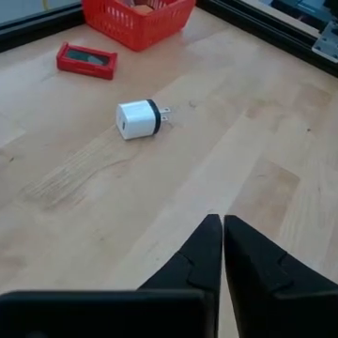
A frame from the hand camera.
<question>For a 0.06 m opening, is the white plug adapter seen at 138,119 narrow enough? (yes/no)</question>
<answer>Yes</answer>
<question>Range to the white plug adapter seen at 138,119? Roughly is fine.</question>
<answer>28 cm</answer>
